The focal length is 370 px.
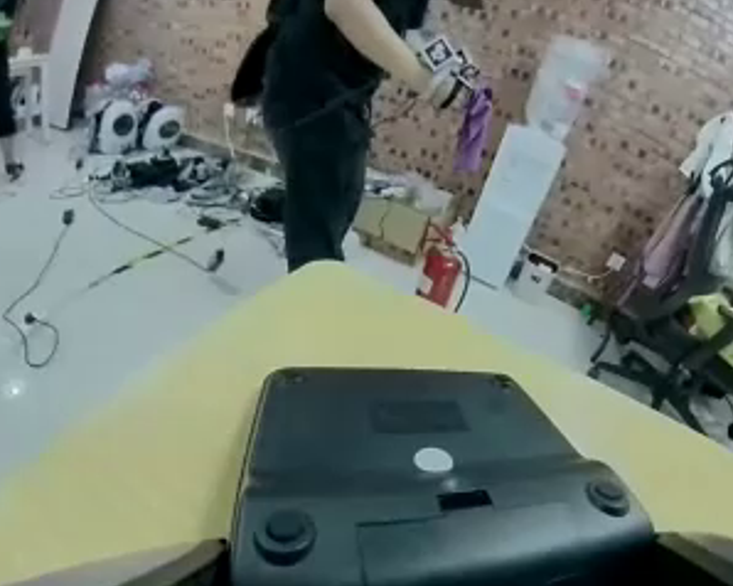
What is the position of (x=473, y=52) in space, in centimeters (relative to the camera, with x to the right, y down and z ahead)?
(55.4, -140.5, 196.4)

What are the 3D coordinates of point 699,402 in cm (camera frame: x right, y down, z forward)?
(183.0, 55.0, 149.0)

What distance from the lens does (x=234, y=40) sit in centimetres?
264.6

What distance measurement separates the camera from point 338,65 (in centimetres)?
93.6

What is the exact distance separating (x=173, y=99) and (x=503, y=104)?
2787 mm

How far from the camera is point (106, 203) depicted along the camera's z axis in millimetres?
2051

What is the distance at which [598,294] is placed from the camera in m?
2.050

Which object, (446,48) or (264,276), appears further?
(264,276)

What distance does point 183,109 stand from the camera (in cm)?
312.5

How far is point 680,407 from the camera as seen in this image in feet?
4.301

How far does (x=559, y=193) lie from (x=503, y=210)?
429 mm

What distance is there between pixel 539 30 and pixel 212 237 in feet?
6.685

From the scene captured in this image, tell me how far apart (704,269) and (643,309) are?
0.326m

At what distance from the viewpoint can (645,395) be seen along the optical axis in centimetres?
148.9

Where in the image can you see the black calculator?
[436, 535]

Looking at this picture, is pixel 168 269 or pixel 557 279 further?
pixel 557 279

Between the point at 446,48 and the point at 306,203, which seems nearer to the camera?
the point at 446,48

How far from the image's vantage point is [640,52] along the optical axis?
151.6 cm
